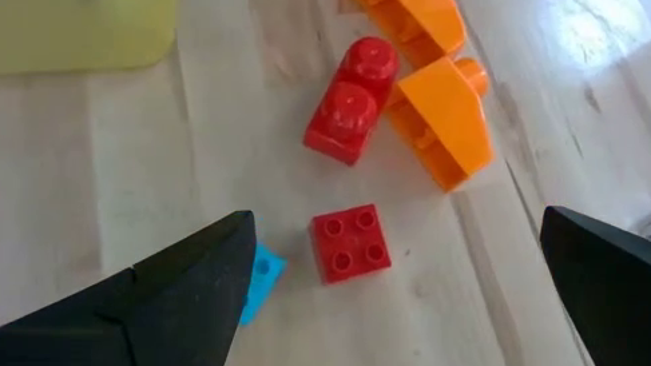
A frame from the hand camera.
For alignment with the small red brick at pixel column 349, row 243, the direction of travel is left.
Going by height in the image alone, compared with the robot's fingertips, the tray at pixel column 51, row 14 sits higher.
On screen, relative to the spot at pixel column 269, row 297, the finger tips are higher.
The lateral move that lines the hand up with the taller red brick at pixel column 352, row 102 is 0.019 m to the left.
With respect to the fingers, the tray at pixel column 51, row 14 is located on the left.
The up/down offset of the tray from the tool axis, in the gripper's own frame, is 0.049 m up.
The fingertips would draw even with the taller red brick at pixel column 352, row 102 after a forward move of 0.115 m.
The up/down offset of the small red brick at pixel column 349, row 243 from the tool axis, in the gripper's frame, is 0.053 m down.
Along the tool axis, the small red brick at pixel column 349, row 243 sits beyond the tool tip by 0.082 m.
